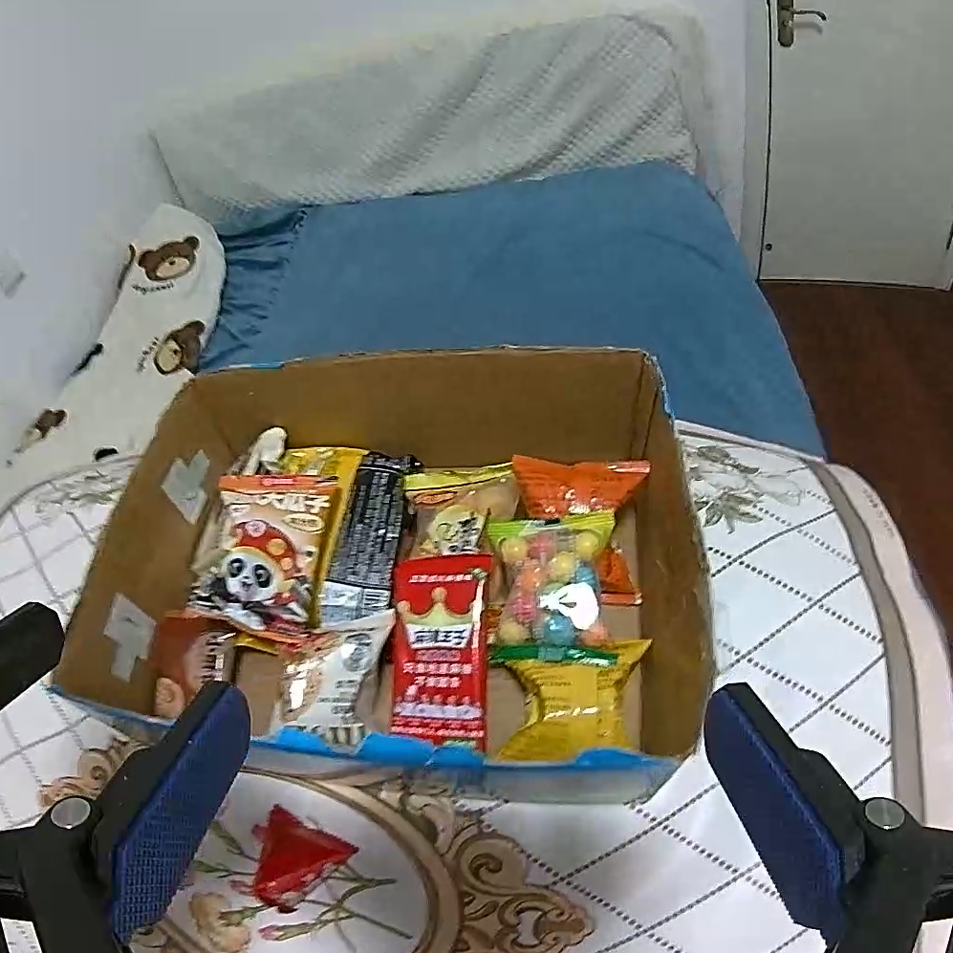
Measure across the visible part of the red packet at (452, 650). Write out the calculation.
Physical span: about 5.6 cm
Edges: (391, 649), (488, 652)
Apparent span = sqrt((488 - 391)^2 + (652 - 649)^2) = 97 px
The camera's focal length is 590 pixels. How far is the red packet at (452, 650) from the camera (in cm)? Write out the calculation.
Distance from the camera = focal length * physical span / apparent span = 590 * 5.6 / 97 = 34.1 cm
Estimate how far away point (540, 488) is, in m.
0.35
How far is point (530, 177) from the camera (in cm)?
137.5
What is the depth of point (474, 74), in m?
1.17
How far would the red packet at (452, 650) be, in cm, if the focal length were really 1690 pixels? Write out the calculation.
Distance from the camera = focal length * physical span / apparent span = 1690 * 5.6 / 97 = 97.6 cm
